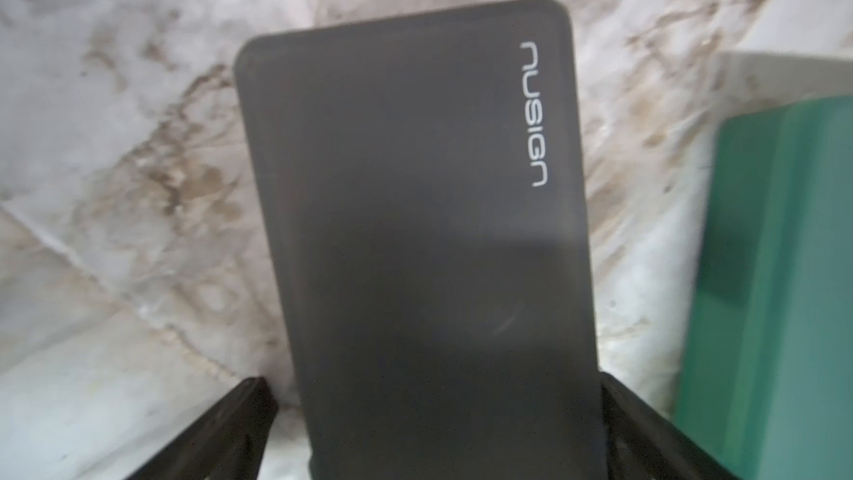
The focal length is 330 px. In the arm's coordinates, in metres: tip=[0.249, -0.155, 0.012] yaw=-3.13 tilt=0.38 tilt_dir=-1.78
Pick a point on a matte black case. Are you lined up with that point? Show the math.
Matte black case: at (382, 139)
Where the gripper would land: (426, 383)
Gap right in the picture: about -0.011 m
Gap up in the picture: about 0.066 m
Picture right, in the arm's axes = (cos(yaw), sin(yaw)) = (cos(-3.13), sin(-3.13)) = (-1.000, -0.012)
Picture up, in the arm's axes = (-sin(yaw), cos(yaw)) = (0.012, -1.000)
Move = gap right * picture right + gap up * picture up = -0.011 * (-1.000, -0.012) + 0.066 * (0.012, -1.000) = (0.012, -0.066) m
New position = tip + move = (0.249, -0.155) + (0.012, -0.066) = (0.261, -0.221) m
Distance to move = sqrt(0.012^2 + (-0.066)^2) = 0.067 m
Lined up (within 0.02 m)? 0.067 >= 0.02, so no
